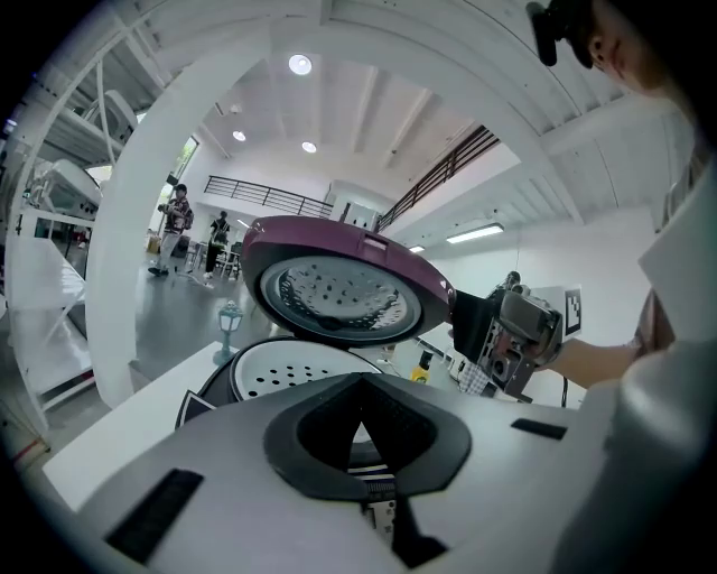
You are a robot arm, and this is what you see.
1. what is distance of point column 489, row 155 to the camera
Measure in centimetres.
Approx. 144.1 centimetres
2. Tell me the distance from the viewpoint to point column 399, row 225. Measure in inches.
Approx. 156.8 inches
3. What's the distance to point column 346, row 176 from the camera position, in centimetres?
Approx. 621.0 centimetres
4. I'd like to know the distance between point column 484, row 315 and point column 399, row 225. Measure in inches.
Approx. 165.2 inches
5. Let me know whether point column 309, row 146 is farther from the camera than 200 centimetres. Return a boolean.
True
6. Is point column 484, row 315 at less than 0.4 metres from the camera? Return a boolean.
True
